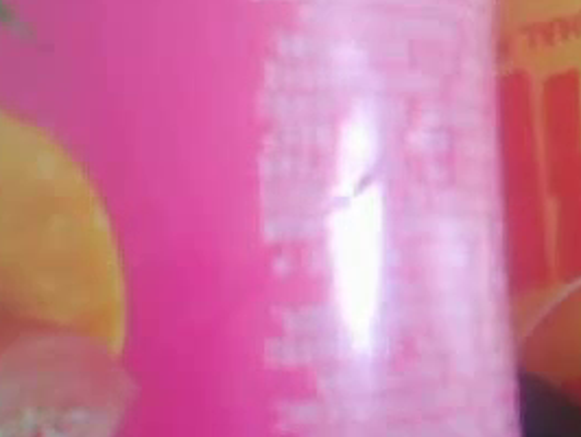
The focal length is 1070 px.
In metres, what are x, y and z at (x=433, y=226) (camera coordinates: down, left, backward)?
(0.001, -0.012, -0.094)

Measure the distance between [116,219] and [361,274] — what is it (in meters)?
0.02

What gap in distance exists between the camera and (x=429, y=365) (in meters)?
0.09

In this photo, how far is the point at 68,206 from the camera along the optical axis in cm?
8.3

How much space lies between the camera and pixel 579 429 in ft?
0.35

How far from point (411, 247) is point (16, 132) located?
0.03m

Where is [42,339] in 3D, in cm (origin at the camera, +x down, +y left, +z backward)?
(1.0, 1.9, -8.3)

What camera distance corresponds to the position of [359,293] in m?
0.09

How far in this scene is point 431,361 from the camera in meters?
0.09

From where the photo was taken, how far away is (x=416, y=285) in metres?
0.09

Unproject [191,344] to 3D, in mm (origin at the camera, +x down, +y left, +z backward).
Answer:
(10, 8, -82)

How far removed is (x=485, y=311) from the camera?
10.0cm

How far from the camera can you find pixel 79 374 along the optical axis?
8.2cm

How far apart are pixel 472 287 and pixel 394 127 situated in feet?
0.06

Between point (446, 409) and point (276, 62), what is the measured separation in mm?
33

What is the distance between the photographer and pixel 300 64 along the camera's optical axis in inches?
3.41

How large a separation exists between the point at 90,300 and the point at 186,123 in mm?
16
